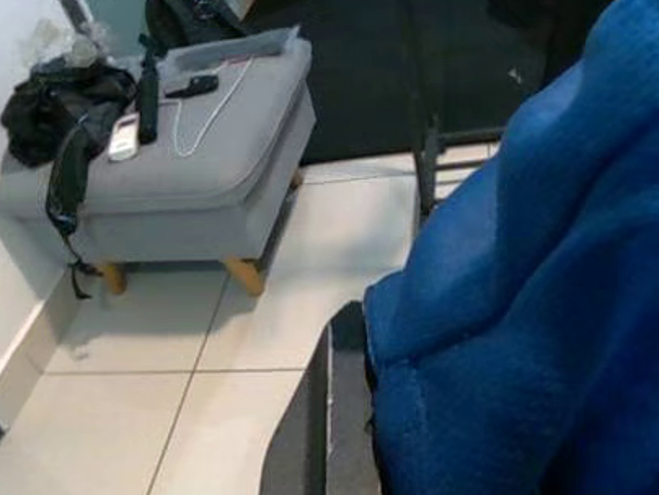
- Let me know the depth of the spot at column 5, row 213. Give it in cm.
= 116.1
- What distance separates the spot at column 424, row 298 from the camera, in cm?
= 7.6
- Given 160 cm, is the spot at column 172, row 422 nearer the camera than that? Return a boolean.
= True
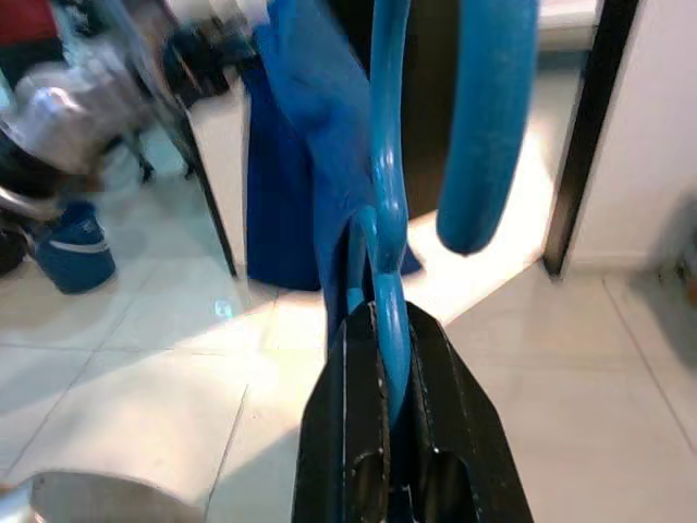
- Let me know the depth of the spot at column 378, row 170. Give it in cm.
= 9.4
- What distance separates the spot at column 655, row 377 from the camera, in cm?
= 102.0
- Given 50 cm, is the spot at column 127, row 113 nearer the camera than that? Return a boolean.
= True
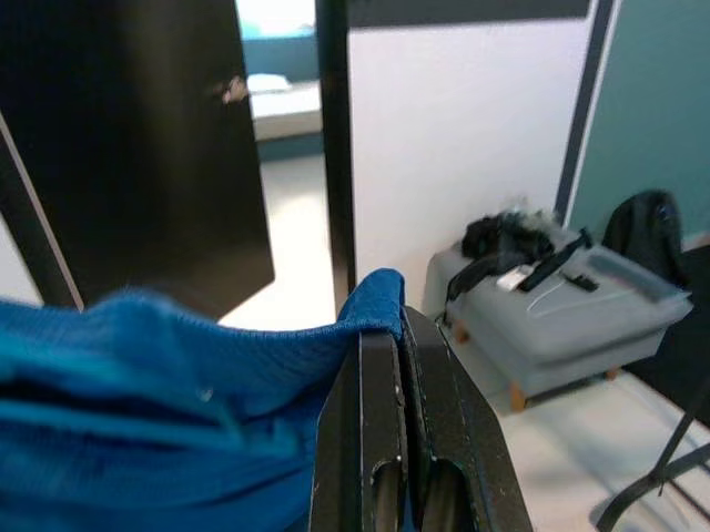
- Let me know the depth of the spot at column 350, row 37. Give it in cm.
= 100.8
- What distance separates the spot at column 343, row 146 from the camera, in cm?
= 111.1
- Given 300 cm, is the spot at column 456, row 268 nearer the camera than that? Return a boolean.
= True
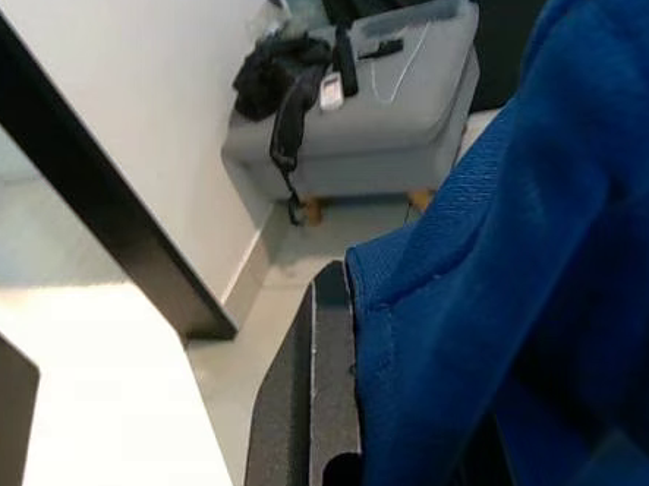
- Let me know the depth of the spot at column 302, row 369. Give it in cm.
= 7.6
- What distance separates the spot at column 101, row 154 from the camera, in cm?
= 97.9
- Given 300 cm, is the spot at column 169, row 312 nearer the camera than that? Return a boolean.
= True
